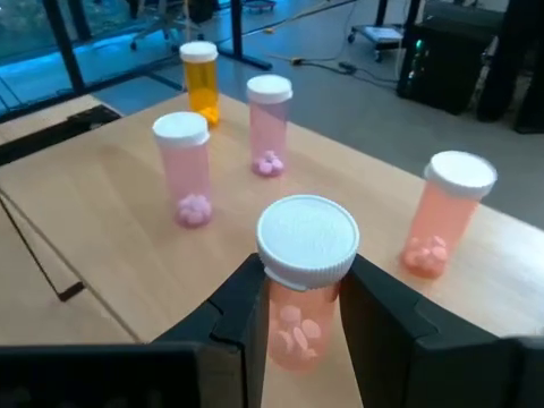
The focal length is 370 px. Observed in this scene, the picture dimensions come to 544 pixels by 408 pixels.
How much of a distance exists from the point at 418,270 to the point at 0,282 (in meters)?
0.38

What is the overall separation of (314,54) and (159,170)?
3239 mm

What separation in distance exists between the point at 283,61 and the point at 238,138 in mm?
3030

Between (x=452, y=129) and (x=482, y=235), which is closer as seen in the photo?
(x=482, y=235)

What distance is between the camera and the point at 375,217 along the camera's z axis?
0.720 ft

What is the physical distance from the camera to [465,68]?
227.2 cm

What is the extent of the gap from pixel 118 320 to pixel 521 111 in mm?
2724

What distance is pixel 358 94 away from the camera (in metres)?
2.65

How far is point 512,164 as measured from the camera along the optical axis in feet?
6.54

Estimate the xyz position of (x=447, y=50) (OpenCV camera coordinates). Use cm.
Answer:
(110.0, -96.5, 228.6)

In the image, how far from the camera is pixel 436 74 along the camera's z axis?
94.50 inches

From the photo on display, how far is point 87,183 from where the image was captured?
0.24 meters

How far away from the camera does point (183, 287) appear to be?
0.587 ft

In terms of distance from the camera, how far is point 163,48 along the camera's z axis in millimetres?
3210

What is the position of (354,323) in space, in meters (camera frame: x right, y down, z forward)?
(0.019, 0.028, 0.085)

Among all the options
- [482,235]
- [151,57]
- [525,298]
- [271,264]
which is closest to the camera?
[271,264]

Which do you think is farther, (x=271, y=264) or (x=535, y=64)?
(x=535, y=64)
